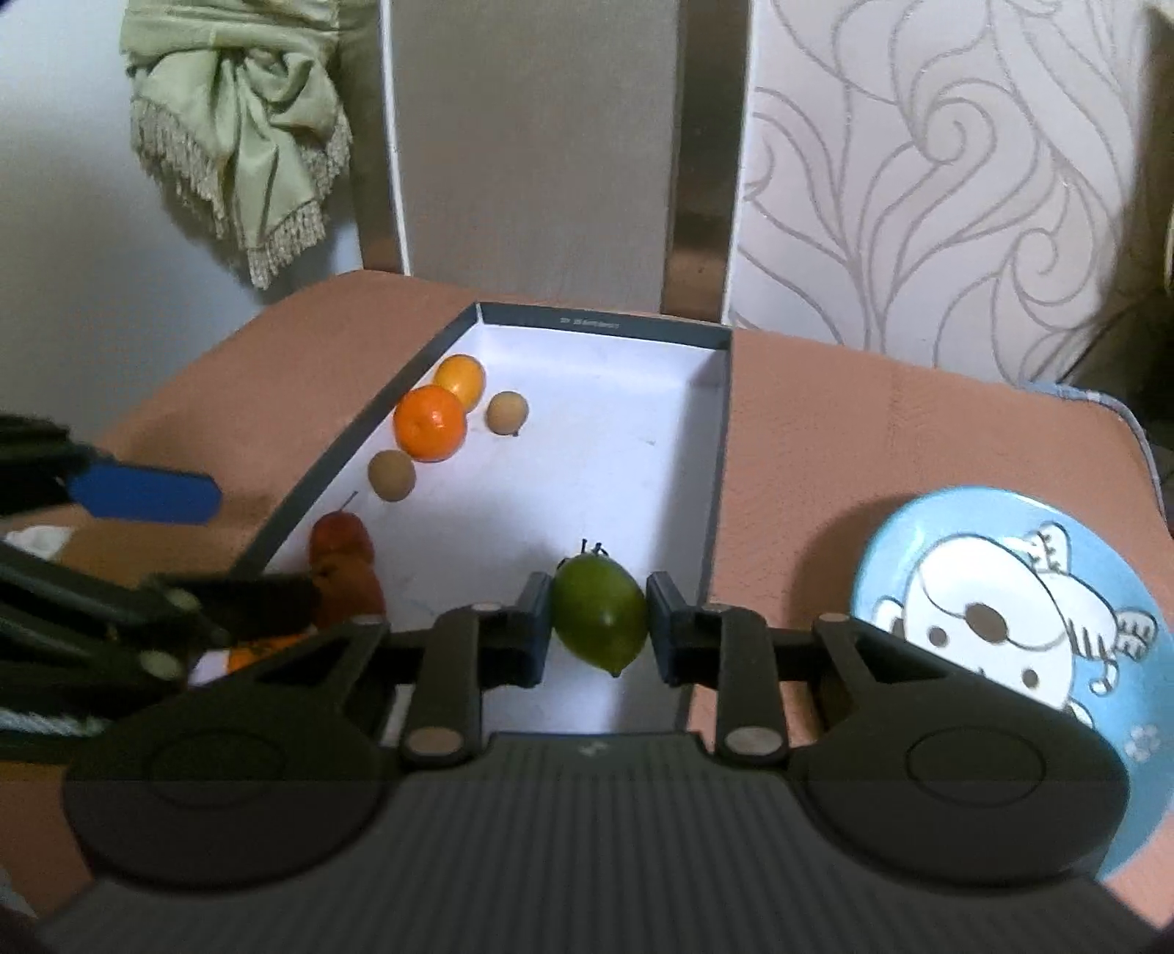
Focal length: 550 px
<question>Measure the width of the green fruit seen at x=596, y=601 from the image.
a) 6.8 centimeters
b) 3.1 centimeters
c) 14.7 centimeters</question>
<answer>b</answer>
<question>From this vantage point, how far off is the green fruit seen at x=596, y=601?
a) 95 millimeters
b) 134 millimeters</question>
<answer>b</answer>
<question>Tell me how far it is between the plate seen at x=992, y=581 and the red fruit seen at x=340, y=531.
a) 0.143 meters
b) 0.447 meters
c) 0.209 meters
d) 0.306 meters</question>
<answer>d</answer>
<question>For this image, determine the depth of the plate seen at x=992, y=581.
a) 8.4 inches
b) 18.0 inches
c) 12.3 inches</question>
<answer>a</answer>
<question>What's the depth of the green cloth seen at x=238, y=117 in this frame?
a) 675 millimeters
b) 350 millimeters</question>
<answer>b</answer>
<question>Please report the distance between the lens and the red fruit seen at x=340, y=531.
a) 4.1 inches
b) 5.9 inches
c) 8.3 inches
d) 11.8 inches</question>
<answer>c</answer>
